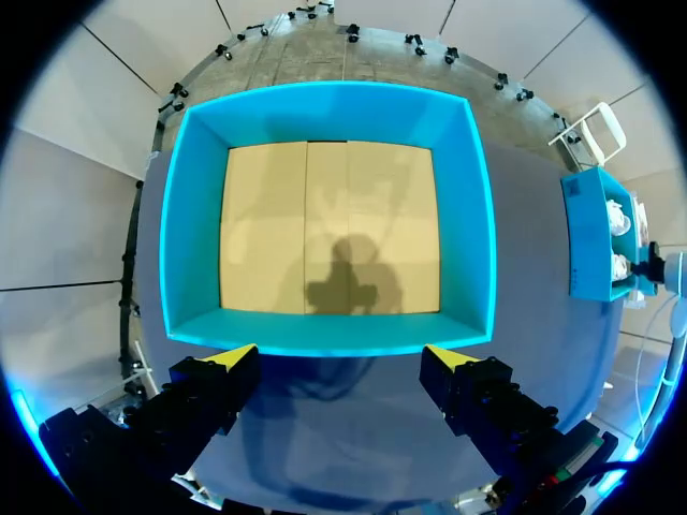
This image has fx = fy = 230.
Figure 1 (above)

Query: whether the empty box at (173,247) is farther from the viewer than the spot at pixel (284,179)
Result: no
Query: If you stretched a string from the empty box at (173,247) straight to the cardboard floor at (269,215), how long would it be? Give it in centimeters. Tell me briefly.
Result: roughly 16 centimetres
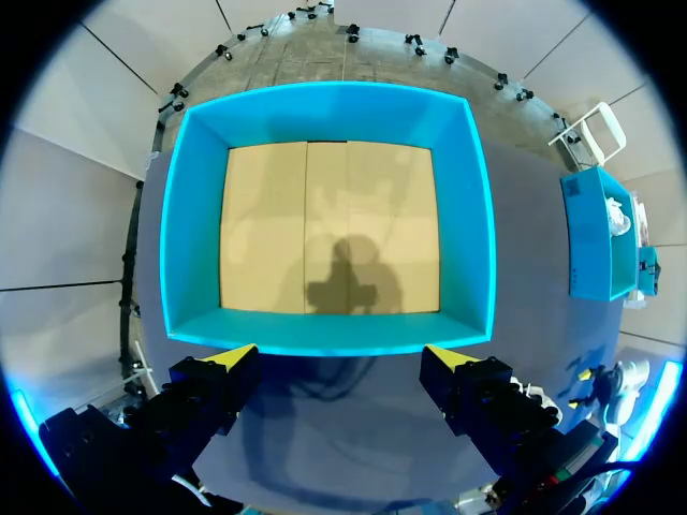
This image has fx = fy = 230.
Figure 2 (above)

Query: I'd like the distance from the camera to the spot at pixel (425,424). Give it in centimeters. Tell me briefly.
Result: Roughly 34 centimetres from the viewpoint.
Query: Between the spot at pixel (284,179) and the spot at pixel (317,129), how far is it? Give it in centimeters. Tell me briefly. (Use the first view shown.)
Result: roughly 9 centimetres
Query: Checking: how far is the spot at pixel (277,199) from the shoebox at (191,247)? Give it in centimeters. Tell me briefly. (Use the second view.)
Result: Looks like 15 centimetres.
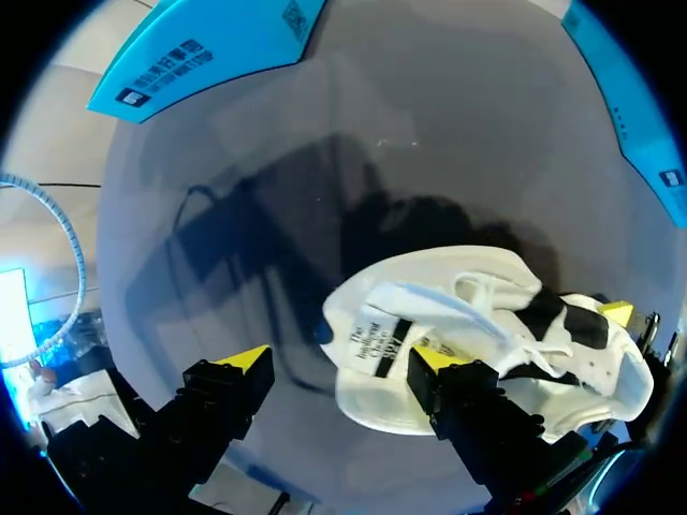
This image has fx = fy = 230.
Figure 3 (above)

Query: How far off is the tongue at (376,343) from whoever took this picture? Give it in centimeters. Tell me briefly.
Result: Roughly 12 centimetres.
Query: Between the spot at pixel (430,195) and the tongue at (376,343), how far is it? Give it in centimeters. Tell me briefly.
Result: Close to 11 centimetres.
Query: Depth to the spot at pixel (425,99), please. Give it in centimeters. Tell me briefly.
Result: Depth: 14 centimetres.
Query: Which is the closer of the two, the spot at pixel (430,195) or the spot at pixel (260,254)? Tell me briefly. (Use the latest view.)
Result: The spot at pixel (430,195), by the look of it.
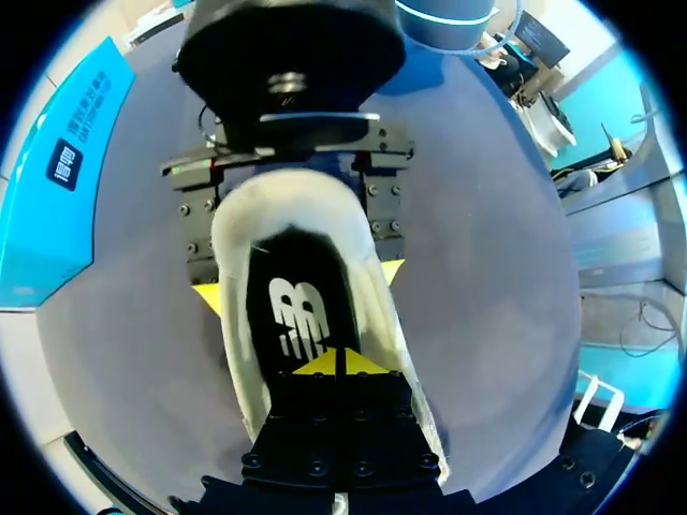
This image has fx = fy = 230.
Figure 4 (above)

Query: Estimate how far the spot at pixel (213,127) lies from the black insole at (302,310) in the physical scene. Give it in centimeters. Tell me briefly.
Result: It comes to 20 centimetres.
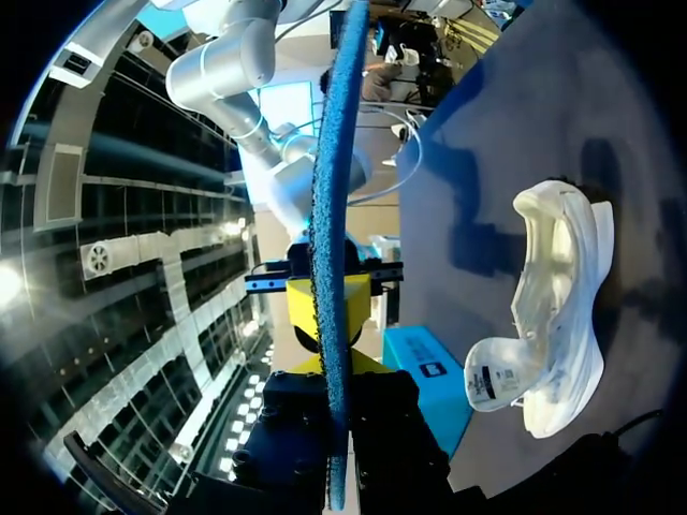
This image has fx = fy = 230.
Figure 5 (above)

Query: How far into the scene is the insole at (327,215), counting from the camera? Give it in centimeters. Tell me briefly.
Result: About 5 centimetres from the camera.
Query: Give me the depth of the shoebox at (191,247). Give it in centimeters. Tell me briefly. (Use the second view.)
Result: 26 centimetres from the camera.
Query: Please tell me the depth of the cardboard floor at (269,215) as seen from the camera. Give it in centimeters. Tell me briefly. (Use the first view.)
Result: It's about 33 centimetres away.
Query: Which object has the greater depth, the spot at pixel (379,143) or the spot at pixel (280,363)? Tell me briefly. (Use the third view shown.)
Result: The spot at pixel (280,363) is farther.
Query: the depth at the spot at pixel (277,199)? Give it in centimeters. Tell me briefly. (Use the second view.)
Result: 34 centimetres or so.
